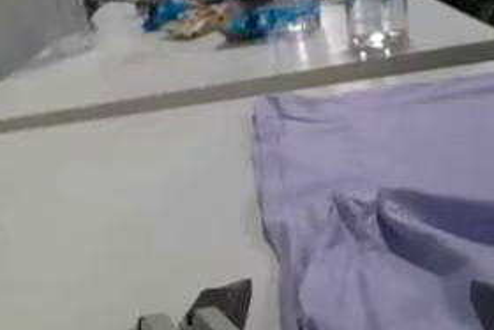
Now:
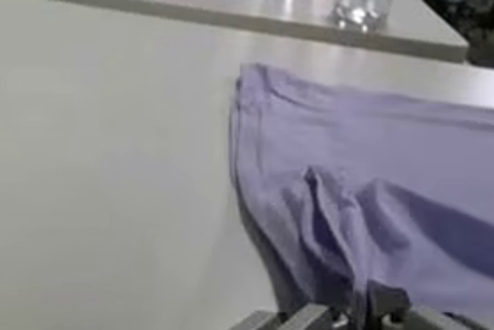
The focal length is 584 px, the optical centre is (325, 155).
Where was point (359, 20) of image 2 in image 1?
[379, 45]
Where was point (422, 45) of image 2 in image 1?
[452, 50]
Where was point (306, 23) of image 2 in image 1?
[325, 66]
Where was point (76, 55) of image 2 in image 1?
[91, 179]
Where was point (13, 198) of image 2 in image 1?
out of view
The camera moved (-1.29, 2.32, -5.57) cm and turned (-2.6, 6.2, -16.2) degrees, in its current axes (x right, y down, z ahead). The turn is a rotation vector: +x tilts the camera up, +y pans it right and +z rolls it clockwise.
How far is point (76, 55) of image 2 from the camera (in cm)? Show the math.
Match in image 1: (91, 179)
Lens distortion: small
Without the rotation = (91, 179) rotated by (2.6, -6.2, 16.2) degrees = (21, 74)
Disparity in x = 21 - 76 = -55 px
Pixels from centre = 21 - 325 = -304 px
Depth = (focal length * move right - pixels from centre * move ahead) / disparity = (584 * (-1.29) - (-304) * (-5.57)) / (-55) = (-753.36 - 1693.28) / (-55) = -2446.64 / (-55) = 44.5 cm
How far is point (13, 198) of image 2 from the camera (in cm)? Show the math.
Match in image 1: out of view, so can't triangulate
Depth ~ 28.0 cm
